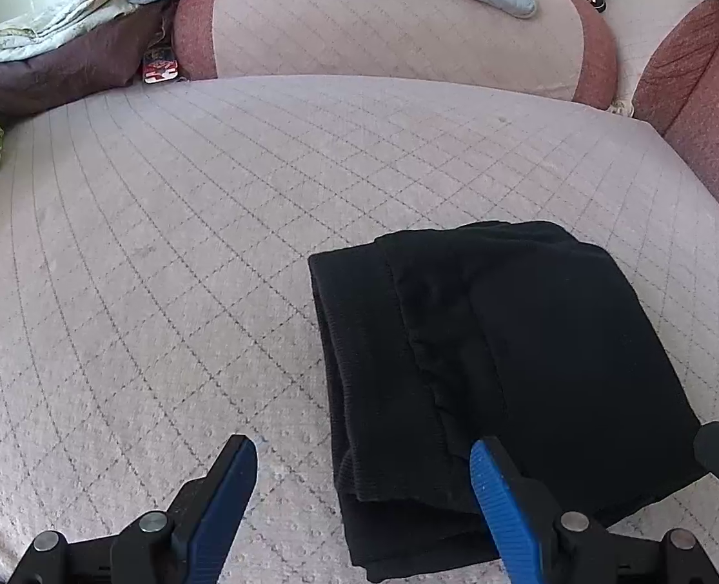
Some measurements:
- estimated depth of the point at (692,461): 5.5 inches
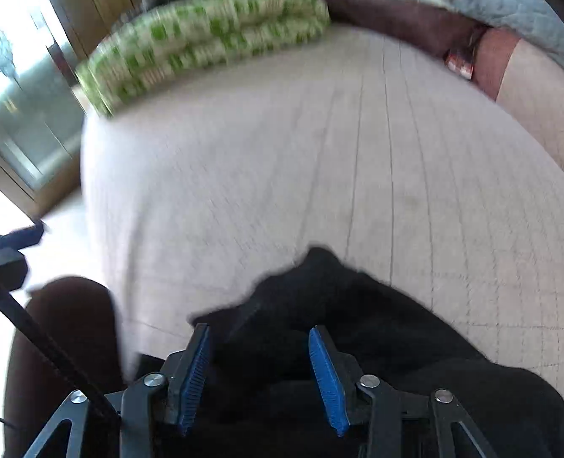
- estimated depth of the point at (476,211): 7.0 inches
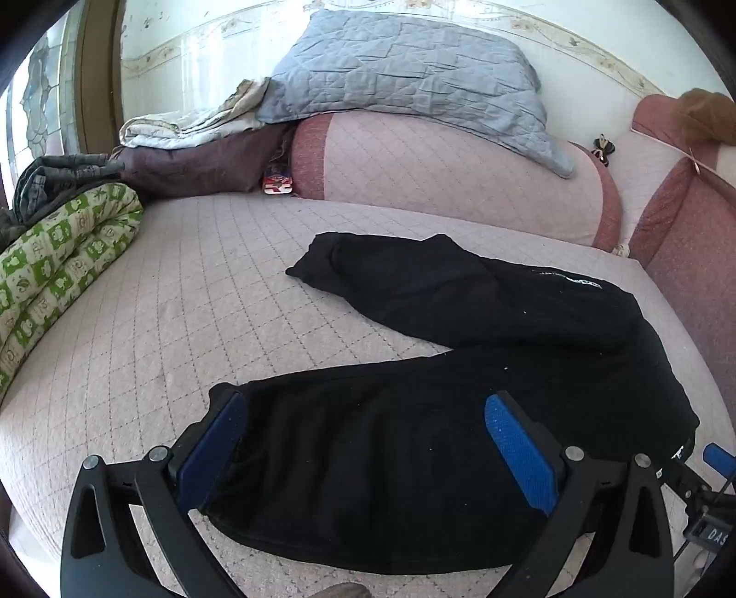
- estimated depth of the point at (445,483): 6.5 inches
